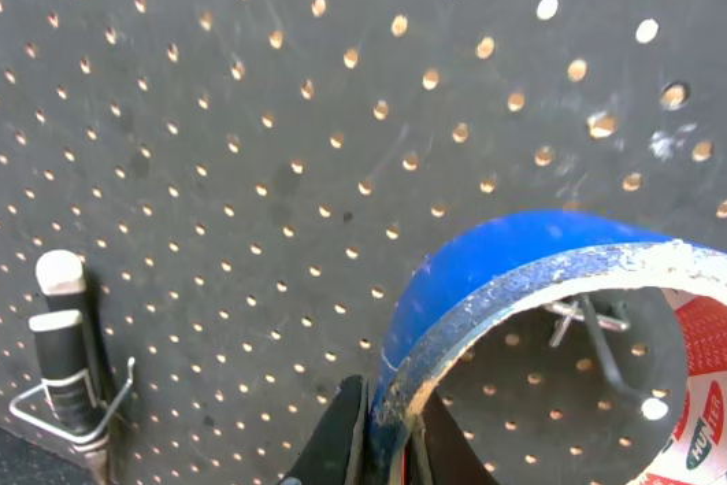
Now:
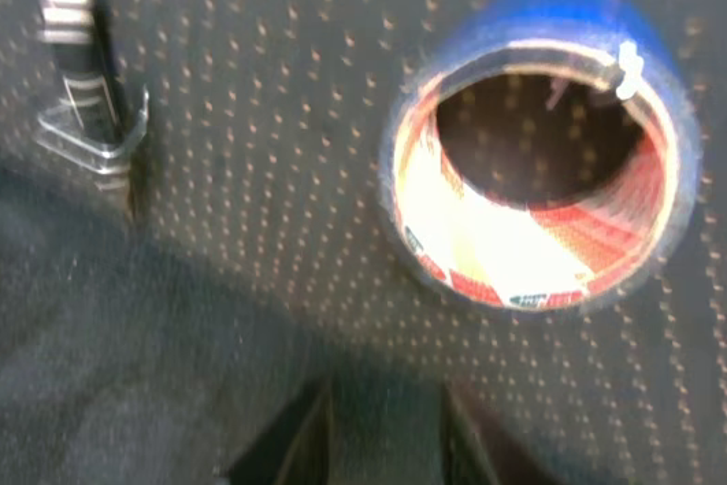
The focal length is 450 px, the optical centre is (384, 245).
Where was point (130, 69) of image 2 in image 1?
[116, 336]
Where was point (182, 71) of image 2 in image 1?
[169, 339]
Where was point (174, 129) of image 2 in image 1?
[159, 389]
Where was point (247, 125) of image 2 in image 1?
[237, 386]
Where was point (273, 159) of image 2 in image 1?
[266, 417]
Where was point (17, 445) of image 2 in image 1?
out of view
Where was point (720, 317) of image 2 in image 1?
out of view
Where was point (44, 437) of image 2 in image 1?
out of view
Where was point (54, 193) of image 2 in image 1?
[18, 460]
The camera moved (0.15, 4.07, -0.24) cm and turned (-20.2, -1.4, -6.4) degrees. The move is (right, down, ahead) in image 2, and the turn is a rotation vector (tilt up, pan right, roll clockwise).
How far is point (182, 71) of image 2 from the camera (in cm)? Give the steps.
Same point in image 1: (169, 339)
Lens distortion: small
Without the rotation = (169, 339) rotated by (20.2, 1.4, 6.4) degrees = (183, 155)
Parallax in y = 155 - 71 = 84 px
Pixels from centre = 155 - 245 = -90 px
Depth = (focal length * move down - pixels from centre * move ahead) / parallax = (450 * 4.07 - (-90) * (-0.24)) / 84 = (1831.5 - 21.6) / 84 = 1809.9 / 84 = 21.5 cm
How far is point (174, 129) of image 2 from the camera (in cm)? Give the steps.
Same point in image 1: (159, 389)
Lens distortion: small
Without the rotation = (159, 389) rotated by (20.2, 1.4, 6.4) degrees = (176, 202)
Parallax in y = 202 - 129 = 73 px
Pixels from centre = 202 - 245 = -43 px
Depth = (focal length * move down - pixels from centre * move ahead) / parallax = (450 * 4.07 - (-43) * (-0.24)) / 73 = (1831.5 - 10.32) / 73 = 1821.18 / 73 = 24.9 cm
